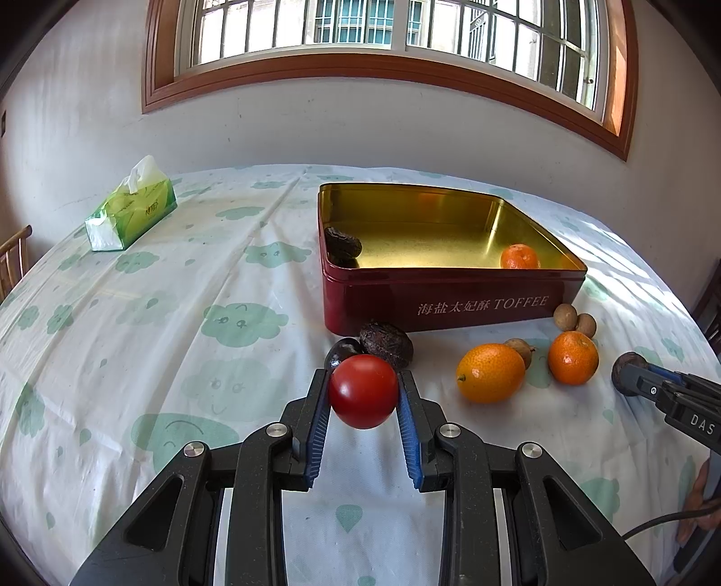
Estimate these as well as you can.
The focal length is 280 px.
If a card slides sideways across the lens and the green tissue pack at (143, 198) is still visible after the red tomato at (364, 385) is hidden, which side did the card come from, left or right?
Right.
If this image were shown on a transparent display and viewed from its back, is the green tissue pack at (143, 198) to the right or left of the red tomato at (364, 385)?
Right.
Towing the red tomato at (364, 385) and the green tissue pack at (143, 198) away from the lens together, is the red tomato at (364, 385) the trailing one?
Yes.
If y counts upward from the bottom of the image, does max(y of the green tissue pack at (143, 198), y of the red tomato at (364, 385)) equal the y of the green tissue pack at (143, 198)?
Yes.
